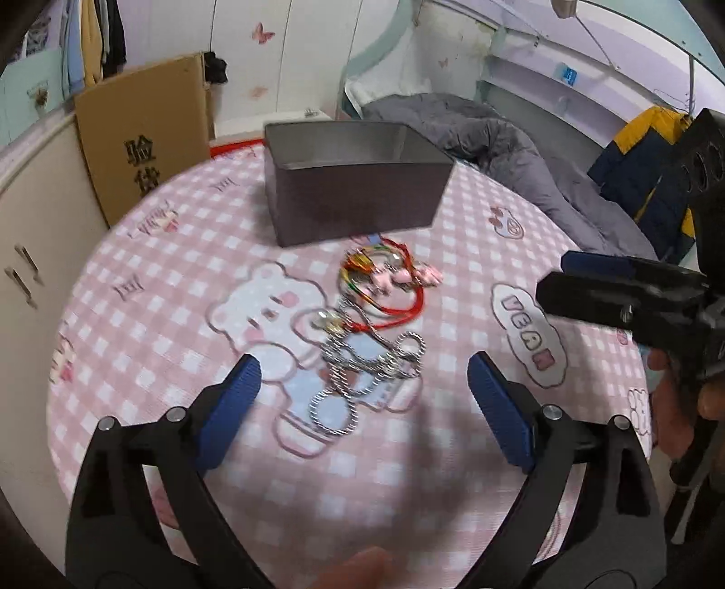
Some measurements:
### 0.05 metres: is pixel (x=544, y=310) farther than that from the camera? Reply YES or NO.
YES

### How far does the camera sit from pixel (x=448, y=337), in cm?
about 17.5 centimetres

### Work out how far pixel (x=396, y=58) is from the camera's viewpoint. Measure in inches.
about 52.1 inches

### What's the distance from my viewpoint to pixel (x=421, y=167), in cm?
about 19.3 centimetres

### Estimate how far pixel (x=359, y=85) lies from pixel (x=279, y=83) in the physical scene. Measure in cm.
about 45.6 centimetres

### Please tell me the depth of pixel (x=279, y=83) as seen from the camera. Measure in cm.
about 120.5 centimetres

